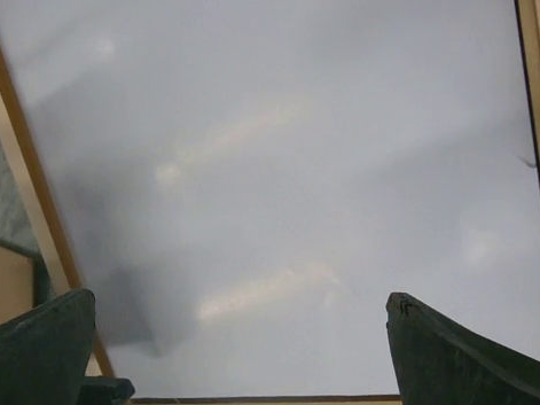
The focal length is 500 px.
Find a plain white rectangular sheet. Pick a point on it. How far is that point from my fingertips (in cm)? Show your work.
Where the fingertips would meet: at (238, 299), depth ≈ 14.9 cm
Plain white rectangular sheet: at (278, 107), depth ≈ 28.0 cm
Ahead = object depth - fingertip depth = 28.0 - 14.9 = 13.1 cm
Right of the fingertips ≈ 1.7 cm
Down from the fingertips ≈ -9.1 cm
Straight-line distance = √(ahead² + right² + down²) = √(13.1² + 1.7² + (-9.1)²) = 16.0 cm
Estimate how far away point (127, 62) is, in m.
0.305
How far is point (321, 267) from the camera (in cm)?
30.0
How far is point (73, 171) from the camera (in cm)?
34.5
